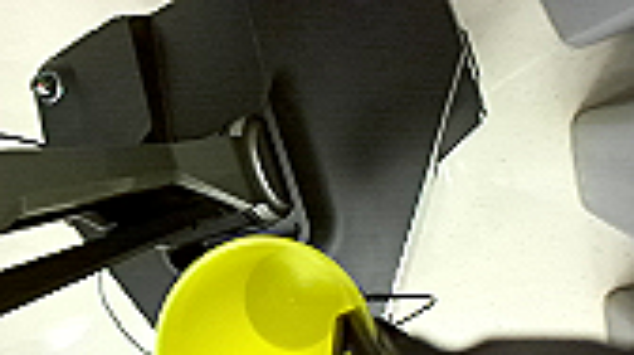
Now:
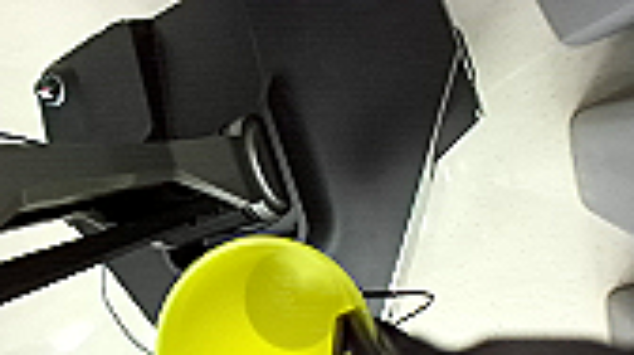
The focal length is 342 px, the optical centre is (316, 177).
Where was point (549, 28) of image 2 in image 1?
[552, 28]
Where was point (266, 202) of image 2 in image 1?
[269, 205]
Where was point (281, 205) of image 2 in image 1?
[283, 207]
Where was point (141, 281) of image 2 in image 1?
[141, 282]
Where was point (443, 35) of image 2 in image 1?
[448, 37]
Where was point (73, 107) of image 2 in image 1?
[70, 104]
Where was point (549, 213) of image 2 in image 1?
[549, 214]
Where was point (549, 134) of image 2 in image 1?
[550, 134]
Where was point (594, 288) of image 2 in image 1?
[593, 289]
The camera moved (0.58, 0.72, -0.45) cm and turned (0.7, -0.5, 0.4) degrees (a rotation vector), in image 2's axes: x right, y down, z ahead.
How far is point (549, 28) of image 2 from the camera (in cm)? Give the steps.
In image 1: (552, 28)
Lens distortion: small
Without the rotation = (552, 28) rotated by (-0.7, 0.5, -0.4) degrees = (554, 30)
Shift in x = 554 − 549 = 5 px, too small to triangulate
Depth by eye ≈ 61.1 cm
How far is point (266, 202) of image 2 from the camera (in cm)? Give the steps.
In image 1: (269, 205)
Lens distortion: small
Without the rotation = (269, 205) rotated by (-0.7, 0.5, -0.4) degrees = (272, 209)
Shift in y = 209 − 202 = 7 px, too small to triangulate
Depth by eye ≈ 36.4 cm
